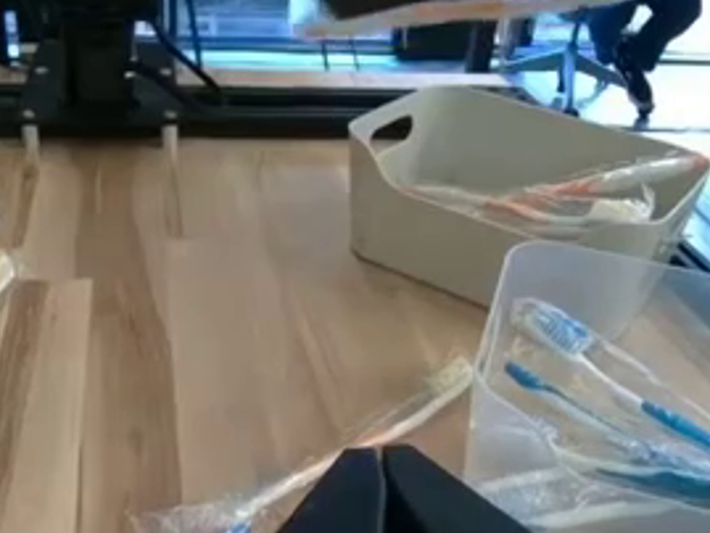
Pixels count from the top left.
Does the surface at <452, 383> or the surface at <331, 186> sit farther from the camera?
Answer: surface at <331, 186>
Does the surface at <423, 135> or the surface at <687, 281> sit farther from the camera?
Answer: surface at <423, 135>
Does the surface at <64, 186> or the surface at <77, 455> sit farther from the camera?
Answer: surface at <64, 186>
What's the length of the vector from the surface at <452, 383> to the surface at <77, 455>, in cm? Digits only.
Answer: 18.9
